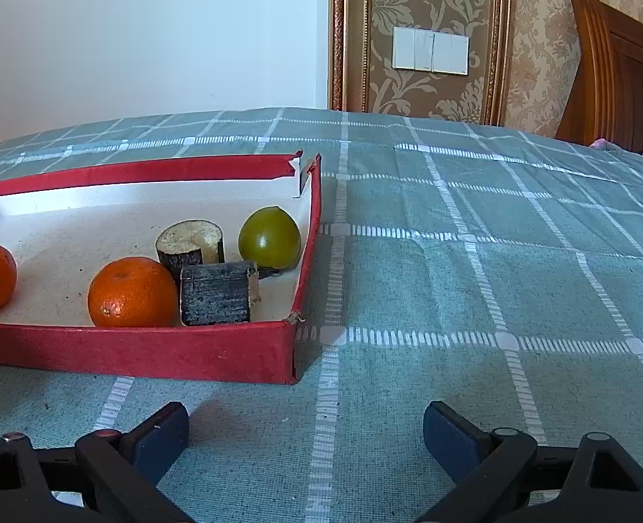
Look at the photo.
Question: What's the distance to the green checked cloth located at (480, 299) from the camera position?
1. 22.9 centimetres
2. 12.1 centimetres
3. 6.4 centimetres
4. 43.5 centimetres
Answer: 1.

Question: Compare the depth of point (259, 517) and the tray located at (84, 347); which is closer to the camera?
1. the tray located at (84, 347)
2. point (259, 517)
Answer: 2.

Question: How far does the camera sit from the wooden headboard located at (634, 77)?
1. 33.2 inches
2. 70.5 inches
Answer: 1.

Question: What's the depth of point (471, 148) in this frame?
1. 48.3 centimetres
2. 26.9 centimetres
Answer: 1.

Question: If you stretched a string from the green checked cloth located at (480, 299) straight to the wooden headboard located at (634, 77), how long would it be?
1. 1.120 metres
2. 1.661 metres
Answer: 1.

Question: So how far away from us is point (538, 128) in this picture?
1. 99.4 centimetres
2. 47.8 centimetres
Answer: 1.

